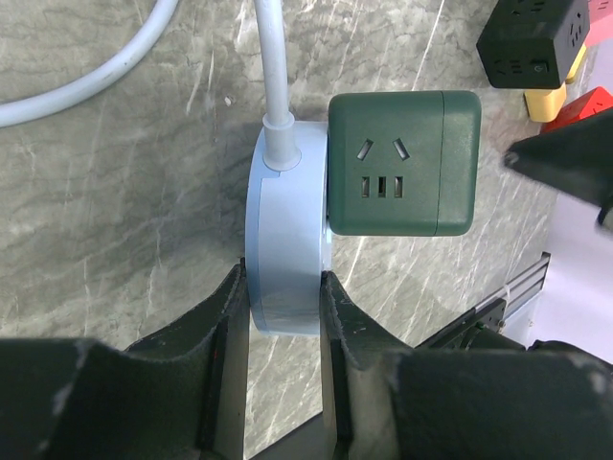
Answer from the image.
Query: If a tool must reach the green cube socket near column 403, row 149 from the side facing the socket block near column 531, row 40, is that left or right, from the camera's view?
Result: right
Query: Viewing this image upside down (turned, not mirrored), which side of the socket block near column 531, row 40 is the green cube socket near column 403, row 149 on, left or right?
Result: right
